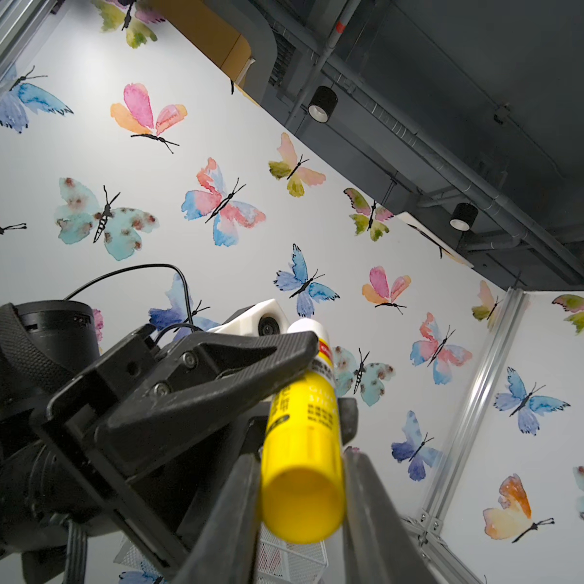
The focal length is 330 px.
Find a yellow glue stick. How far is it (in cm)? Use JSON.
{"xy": [302, 463], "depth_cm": 7.7}
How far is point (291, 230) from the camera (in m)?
0.661
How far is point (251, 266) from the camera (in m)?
0.634
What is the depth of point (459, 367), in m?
0.752
